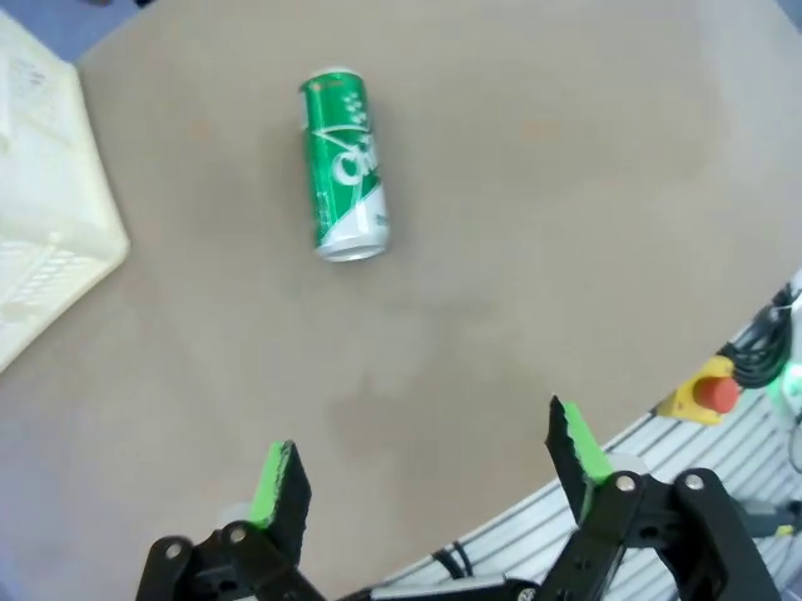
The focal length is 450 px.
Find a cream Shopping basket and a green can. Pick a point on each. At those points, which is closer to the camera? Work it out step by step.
Cream Shopping basket: at (50, 239), depth ≈ 24.0 cm
Green can: at (343, 167), depth ≈ 28.8 cm
Compare the depths: 24.0 < 28.8
Answer: cream Shopping basket
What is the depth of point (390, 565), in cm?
32.5
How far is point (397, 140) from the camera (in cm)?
34.4
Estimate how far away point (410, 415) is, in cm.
33.2
